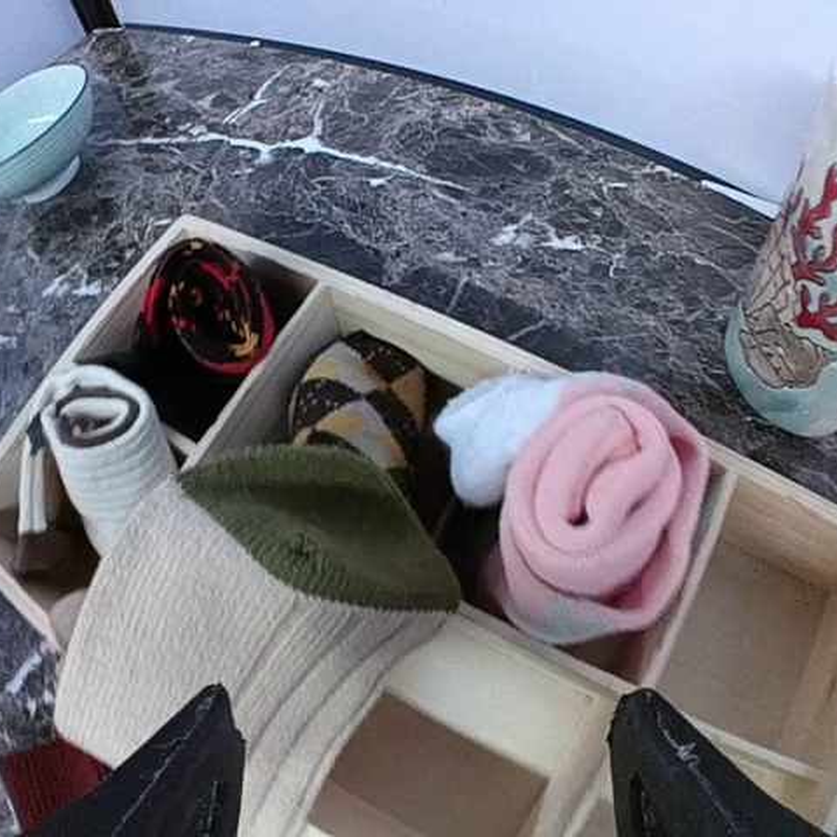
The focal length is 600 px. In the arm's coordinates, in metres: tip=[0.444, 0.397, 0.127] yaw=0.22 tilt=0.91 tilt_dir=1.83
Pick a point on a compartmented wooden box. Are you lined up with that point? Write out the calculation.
Compartmented wooden box: pixel (778, 646)
Going straight down, the gripper lands at: (449, 711)
Offset right in the picture: about 0.125 m
Offset up in the picture: about 0.012 m
Picture right, in the arm's axes = (cos(yaw), sin(yaw)) = (cos(0.22), sin(0.22)) = (0.976, 0.218)
Picture up, in the arm's axes = (-sin(yaw), cos(yaw)) = (-0.218, 0.976)
Move = offset right * picture right + offset up * picture up = 0.125 * (0.976, 0.218) + 0.012 * (-0.218, 0.976) = (0.119, 0.039) m
New position = tip + move = (0.444, 0.397) + (0.119, 0.039) = (0.563, 0.436) m
Distance to move = sqrt(0.119^2 + 0.039^2) = 0.125 m
Lined up (within 0.02 m)? 0.125 >= 0.02, so no
